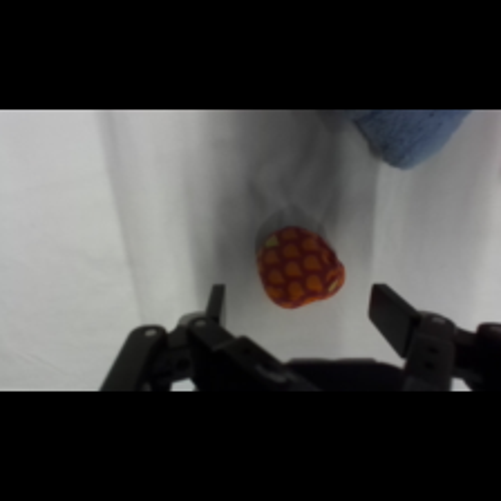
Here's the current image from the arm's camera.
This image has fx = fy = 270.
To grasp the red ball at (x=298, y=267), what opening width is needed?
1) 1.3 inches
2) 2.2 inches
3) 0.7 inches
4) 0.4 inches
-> 2) 2.2 inches
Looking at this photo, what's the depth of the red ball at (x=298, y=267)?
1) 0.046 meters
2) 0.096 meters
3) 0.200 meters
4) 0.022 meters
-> 3) 0.200 meters
